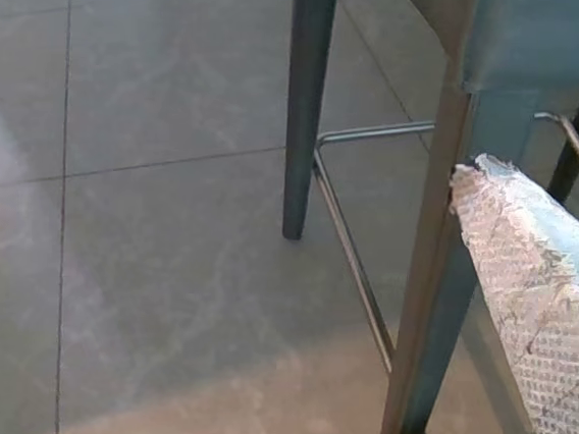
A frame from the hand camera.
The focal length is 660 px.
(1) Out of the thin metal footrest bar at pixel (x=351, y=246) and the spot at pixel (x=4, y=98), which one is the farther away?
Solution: spot at pixel (x=4, y=98)
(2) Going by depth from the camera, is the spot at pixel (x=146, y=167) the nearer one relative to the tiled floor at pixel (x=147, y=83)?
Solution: Yes.
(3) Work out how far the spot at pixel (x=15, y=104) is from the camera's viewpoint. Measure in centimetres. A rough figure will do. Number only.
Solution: 119
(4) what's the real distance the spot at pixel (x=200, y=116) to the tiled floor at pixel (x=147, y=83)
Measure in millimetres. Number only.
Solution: 152
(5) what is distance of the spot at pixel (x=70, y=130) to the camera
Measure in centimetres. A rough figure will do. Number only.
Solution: 114
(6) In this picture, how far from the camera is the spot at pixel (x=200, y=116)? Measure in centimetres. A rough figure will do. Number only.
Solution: 118
